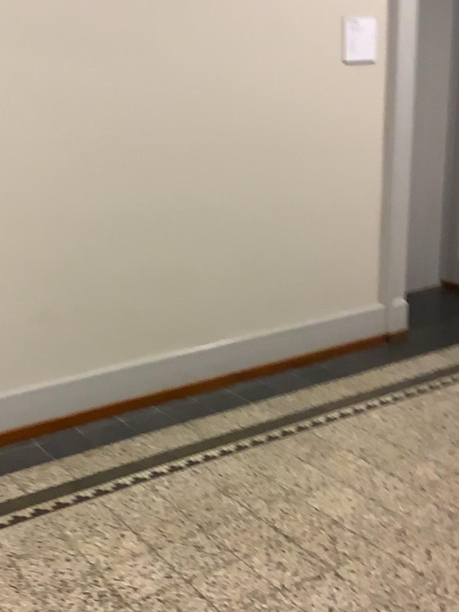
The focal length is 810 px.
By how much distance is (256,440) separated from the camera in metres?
3.39

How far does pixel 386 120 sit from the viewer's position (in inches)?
172

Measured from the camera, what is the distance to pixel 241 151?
3890 millimetres

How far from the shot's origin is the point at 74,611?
7.51 ft

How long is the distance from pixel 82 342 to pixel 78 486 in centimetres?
79

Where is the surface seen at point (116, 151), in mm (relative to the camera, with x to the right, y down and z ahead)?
(-493, -672, 3503)

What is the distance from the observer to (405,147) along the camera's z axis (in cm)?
452

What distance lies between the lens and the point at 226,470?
10.3 feet

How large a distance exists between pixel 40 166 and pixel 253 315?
138 centimetres

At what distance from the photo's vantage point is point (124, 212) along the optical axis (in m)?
3.59

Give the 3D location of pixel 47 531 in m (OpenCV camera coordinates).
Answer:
(-0.62, 0.77, 2.71)

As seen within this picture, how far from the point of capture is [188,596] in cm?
236

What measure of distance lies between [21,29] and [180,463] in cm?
182

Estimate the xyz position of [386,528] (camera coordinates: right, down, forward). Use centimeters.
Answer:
(52, 74, 271)

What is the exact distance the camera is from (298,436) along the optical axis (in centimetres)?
342

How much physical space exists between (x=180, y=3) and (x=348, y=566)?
2428mm

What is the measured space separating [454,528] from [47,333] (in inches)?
71.9
